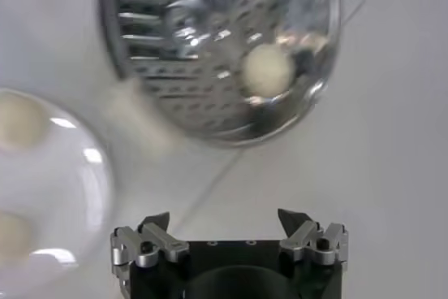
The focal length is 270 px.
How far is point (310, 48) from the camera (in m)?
0.377
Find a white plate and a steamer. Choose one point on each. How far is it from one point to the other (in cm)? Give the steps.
White plate: pixel (73, 175), depth ≈ 43.4 cm
Steamer: pixel (196, 89), depth ≈ 36.0 cm
Gap in the image plane ≈ 23.8 cm
Depth gap = 43.4 − 36.0 = 7.4 cm
Total distance = √(gap in the image plane² + depth gap²) = √(23.8² + 7.4²) = 24.9 cm
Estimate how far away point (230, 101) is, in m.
0.387
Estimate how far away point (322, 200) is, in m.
0.594
